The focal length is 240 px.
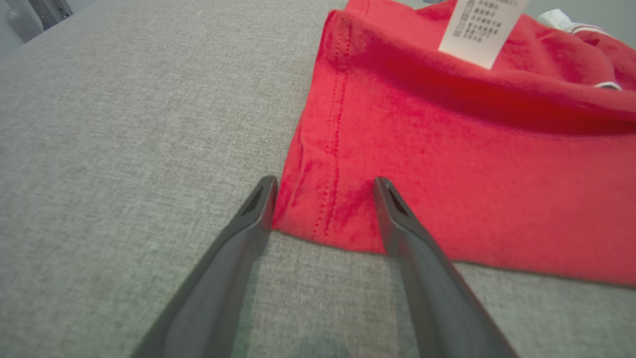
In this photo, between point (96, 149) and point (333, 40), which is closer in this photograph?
point (96, 149)

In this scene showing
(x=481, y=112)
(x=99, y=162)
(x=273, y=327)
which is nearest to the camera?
(x=273, y=327)

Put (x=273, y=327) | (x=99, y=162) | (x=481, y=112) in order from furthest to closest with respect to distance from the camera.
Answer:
(x=481, y=112), (x=99, y=162), (x=273, y=327)

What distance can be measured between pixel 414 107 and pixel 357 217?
0.069 meters

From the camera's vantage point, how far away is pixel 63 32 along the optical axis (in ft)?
0.583

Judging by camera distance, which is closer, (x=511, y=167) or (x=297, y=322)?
(x=297, y=322)

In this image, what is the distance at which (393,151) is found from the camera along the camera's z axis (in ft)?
0.366

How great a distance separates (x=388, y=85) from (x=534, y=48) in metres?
0.128

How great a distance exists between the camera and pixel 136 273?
79 mm

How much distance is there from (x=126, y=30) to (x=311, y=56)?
0.462ft

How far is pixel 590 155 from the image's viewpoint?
115 millimetres

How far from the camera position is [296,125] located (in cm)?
12.1

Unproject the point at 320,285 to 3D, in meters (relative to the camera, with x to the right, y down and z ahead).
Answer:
(0.001, 0.040, 0.081)

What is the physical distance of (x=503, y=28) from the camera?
0.103 metres

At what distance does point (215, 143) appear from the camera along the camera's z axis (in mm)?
111

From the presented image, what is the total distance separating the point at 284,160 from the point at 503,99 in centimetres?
11.0

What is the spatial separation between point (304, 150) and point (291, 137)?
0.015 m

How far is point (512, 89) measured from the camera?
0.112 meters

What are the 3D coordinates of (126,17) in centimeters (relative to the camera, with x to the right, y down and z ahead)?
(-15.4, -12.1, 18.4)

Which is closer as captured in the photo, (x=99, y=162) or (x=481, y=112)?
(x=99, y=162)

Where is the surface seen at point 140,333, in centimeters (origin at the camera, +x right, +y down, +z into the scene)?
(-5.5, 5.1, 7.0)

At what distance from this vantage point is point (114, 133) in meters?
0.111

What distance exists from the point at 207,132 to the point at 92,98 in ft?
0.242
